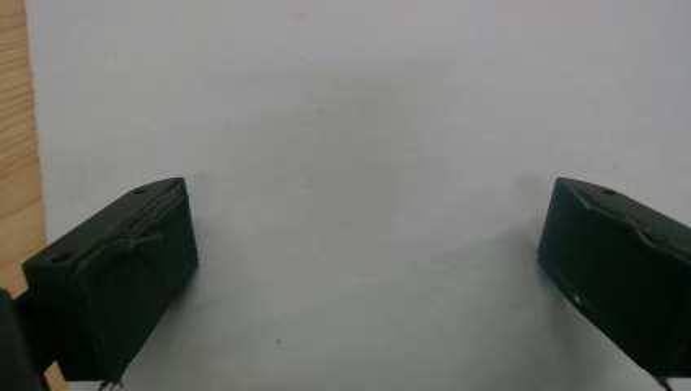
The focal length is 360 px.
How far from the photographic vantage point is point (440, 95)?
11.9 centimetres

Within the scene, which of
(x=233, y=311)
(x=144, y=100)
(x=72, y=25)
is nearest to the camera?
(x=233, y=311)

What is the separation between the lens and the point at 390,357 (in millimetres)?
82

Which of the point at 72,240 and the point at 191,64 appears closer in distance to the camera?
the point at 72,240

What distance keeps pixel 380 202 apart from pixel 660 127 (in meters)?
0.100

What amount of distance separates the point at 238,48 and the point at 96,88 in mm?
47

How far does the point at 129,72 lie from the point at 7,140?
44 mm

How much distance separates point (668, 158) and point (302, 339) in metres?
0.115

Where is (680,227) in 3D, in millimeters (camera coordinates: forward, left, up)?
(64, -61, -6)

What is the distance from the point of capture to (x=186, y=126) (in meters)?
0.103

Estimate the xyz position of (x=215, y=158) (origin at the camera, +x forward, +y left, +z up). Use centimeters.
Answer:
(10.0, 3.7, 1.0)

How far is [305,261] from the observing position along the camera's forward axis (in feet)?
0.294

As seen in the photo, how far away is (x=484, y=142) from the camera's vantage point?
10.3cm

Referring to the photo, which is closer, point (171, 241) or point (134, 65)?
point (171, 241)

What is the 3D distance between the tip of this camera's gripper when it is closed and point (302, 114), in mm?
38

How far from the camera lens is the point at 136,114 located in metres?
0.105

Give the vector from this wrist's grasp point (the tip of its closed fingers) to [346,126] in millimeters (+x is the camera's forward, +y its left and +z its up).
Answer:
(4, 10, 25)

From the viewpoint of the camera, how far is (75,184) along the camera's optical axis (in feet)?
0.315

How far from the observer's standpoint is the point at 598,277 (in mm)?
71

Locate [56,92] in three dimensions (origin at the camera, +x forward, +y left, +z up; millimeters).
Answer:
(119, 98, 35)

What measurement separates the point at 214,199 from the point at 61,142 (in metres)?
0.049

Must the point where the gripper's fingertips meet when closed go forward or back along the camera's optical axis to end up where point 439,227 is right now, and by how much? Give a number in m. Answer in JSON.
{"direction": "back", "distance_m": 0.018}

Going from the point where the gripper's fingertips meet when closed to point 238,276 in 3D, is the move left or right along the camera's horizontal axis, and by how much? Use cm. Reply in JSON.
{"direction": "left", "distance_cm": 3.6}

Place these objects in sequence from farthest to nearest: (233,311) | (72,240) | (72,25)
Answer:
(72,25), (233,311), (72,240)

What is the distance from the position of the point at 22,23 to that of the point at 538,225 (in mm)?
190

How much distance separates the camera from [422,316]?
8.5 cm

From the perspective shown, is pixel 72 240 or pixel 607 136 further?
pixel 607 136
